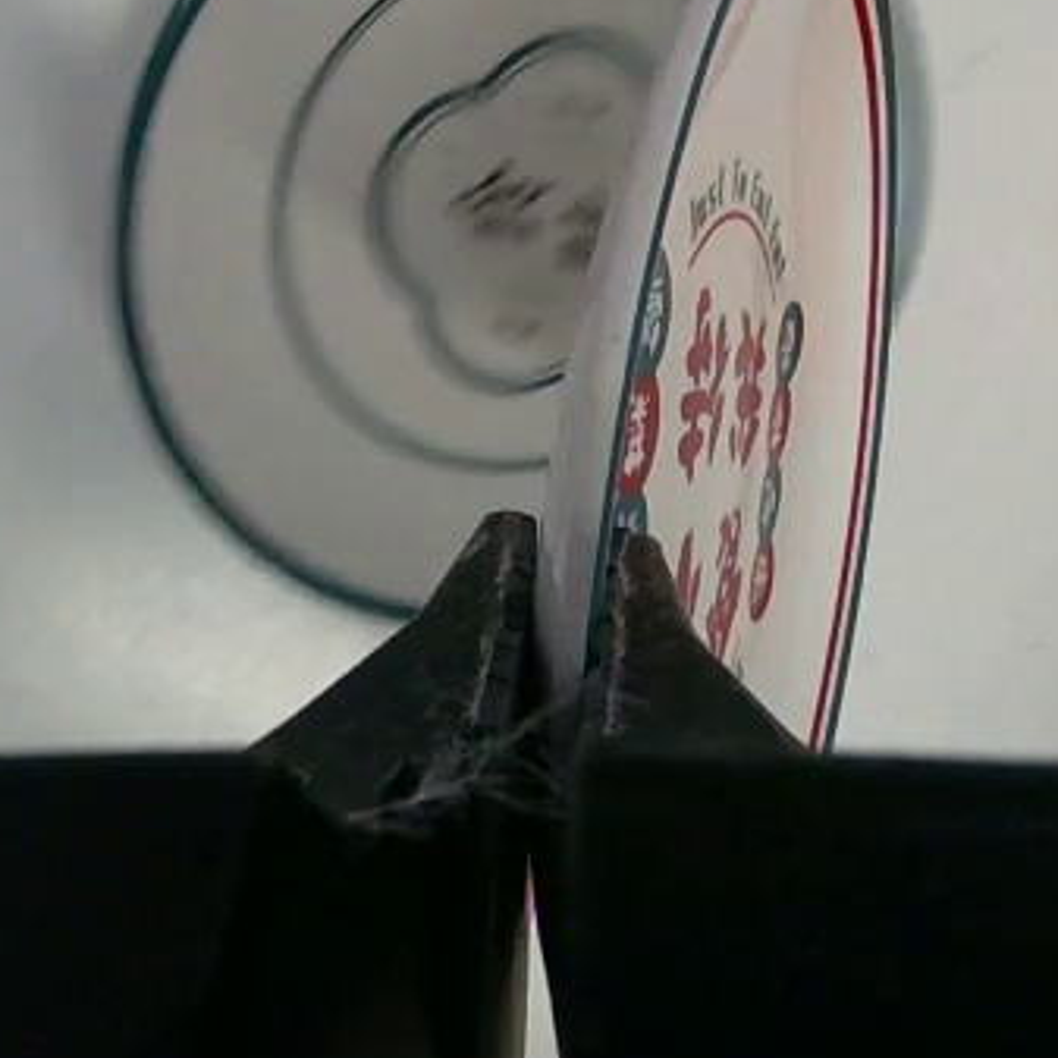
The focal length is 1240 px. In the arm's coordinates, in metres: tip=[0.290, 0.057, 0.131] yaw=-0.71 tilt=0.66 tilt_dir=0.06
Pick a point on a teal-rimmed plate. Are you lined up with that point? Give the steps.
Teal-rimmed plate: at (359, 215)
Spot straight below the gripper: (295, 258)
Gap right in the image ≈ 0.013 m
Gap up in the image ≈ 0.008 m
Image right, in the arm's axes = (cos(yaw), sin(yaw)) = (cos(-0.71), sin(-0.71)) = (0.758, -0.652)
Image up, in the arm's axes = (-sin(yaw), cos(yaw)) = (0.652, 0.758)
Move = gap right × image right + gap up × image up = 0.013 × (0.758, -0.652) + 0.008 × (0.652, 0.758) = (0.015, -0.002) m
Target = tip + move = (0.290, 0.057) + (0.015, -0.002) = (0.305, 0.055) m
Distance to move = √(0.015² + (-0.002)²) = 0.015 m
Lined up (within 0.02 m)? 0.015 < 0.02, so yes
